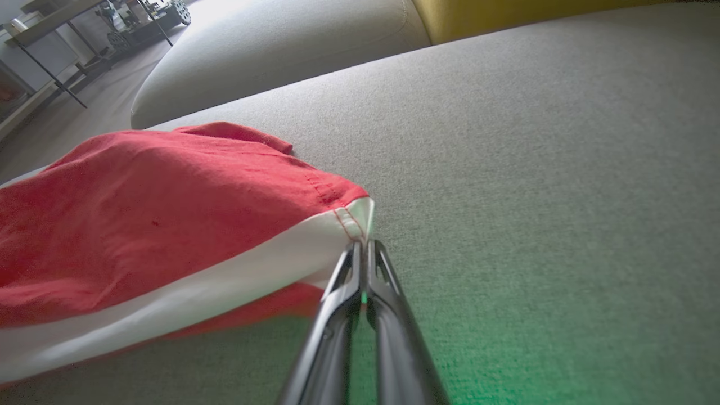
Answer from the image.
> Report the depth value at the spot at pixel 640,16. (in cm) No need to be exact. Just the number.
24
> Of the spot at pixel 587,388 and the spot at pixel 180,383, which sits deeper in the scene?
spot at pixel 180,383
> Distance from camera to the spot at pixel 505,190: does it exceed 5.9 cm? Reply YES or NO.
YES
